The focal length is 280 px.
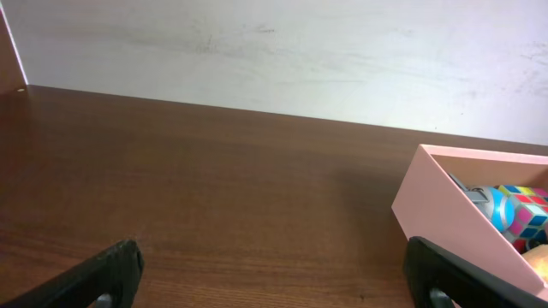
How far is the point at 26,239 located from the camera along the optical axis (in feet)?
0.916

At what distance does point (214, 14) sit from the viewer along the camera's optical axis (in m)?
0.533

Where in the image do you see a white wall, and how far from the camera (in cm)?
(274,51), 56.4 cm

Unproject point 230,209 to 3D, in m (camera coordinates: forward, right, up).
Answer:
(0.351, -0.057, -0.069)

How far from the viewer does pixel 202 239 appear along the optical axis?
0.994 feet

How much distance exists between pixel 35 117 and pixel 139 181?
29.3cm

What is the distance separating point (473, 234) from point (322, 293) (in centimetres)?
14.4

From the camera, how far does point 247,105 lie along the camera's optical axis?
62.4cm

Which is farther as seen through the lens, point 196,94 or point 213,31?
point 196,94

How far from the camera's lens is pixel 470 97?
593 mm

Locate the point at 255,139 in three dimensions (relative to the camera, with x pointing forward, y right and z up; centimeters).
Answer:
(51.5, -3.8, 2.9)

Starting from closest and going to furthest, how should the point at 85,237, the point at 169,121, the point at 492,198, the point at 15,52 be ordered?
the point at 85,237 < the point at 492,198 < the point at 169,121 < the point at 15,52

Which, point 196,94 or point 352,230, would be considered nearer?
point 352,230

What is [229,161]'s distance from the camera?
44.3 cm

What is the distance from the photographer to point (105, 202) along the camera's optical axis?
336 mm

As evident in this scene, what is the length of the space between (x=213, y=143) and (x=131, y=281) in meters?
0.406

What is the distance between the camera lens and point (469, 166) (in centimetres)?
34.8

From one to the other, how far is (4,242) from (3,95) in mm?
452
